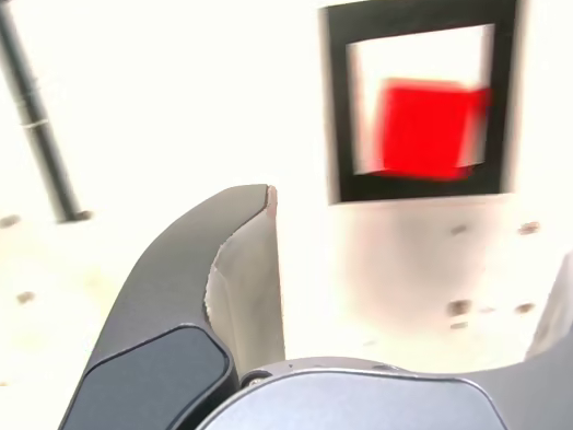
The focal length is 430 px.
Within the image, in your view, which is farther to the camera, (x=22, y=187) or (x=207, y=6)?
(x=22, y=187)

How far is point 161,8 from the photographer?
22.7 cm

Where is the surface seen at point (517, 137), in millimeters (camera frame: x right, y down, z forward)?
(122, -41, 229)

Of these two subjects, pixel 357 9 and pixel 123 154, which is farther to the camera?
pixel 123 154

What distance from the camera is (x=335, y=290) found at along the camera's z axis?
283 millimetres

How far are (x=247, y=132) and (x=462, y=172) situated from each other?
12.2 centimetres

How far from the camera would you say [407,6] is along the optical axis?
21.2 cm

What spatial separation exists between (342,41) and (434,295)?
0.539 feet

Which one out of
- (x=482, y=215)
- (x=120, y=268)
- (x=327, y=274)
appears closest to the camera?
(x=482, y=215)

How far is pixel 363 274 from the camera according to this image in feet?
0.90

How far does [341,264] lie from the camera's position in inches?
10.80

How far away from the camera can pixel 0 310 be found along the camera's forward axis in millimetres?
334

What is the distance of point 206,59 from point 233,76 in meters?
0.02

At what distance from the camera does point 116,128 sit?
25.7 cm

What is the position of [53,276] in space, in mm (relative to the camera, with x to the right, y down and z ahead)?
(-176, 46, 312)

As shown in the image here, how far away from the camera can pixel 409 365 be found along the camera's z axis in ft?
0.98

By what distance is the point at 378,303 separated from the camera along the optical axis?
283 mm

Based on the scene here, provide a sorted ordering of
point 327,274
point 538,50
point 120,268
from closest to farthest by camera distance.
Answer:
1. point 538,50
2. point 327,274
3. point 120,268

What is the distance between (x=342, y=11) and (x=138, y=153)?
143 mm

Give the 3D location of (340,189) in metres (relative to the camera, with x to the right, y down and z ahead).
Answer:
(0.032, -0.015, 0.254)

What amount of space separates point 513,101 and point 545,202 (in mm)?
62

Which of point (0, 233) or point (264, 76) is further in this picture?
point (0, 233)

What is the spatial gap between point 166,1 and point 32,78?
98 millimetres
